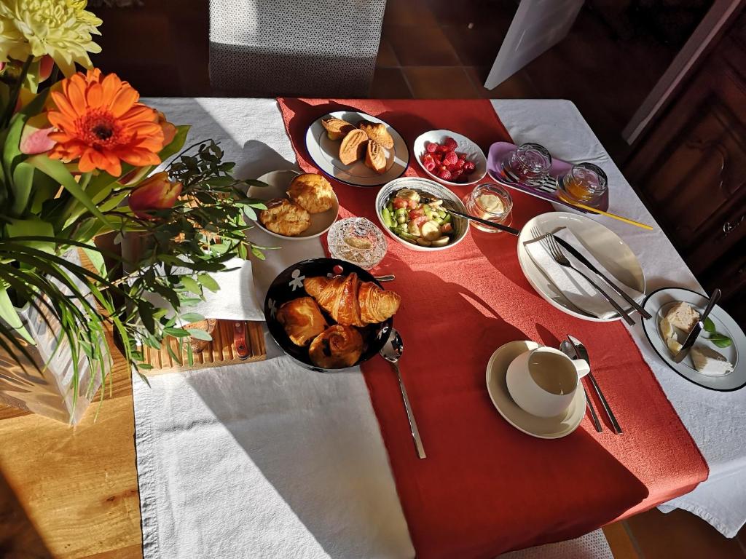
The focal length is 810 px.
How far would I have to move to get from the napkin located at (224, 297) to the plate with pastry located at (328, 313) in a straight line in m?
0.16
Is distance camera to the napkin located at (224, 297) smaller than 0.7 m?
No.
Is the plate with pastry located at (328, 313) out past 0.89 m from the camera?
Yes.
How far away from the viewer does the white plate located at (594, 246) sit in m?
1.48
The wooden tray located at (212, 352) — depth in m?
1.18
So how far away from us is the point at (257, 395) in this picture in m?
1.19
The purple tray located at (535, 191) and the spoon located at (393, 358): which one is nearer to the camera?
spoon
